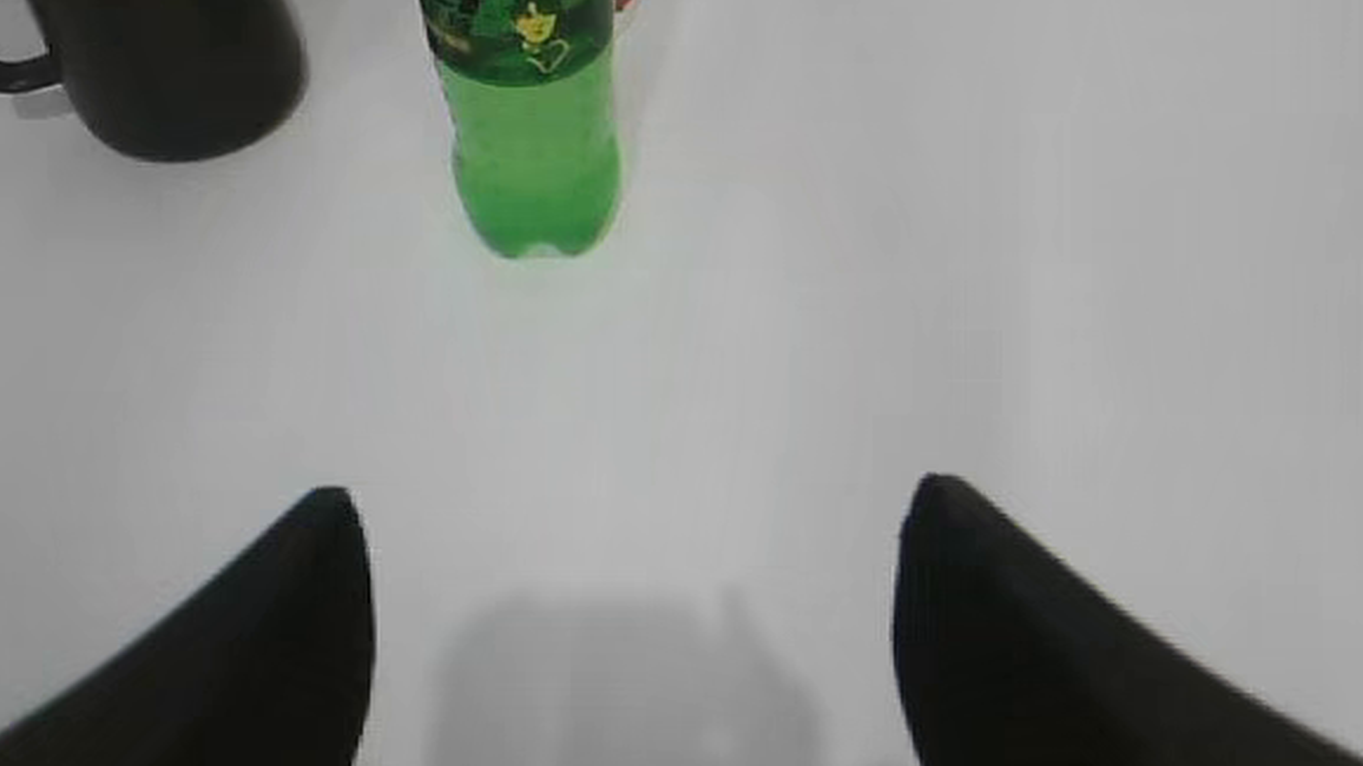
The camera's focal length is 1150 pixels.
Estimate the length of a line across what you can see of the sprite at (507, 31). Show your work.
Actual span ≈ 4.9 cm
Edges: (428, 34), (612, 29)
Span in pixels = √((612 − 428)² + (34 − 29)²) = 184 px
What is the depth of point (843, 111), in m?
0.421
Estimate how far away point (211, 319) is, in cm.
36.7
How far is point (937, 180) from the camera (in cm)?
40.1
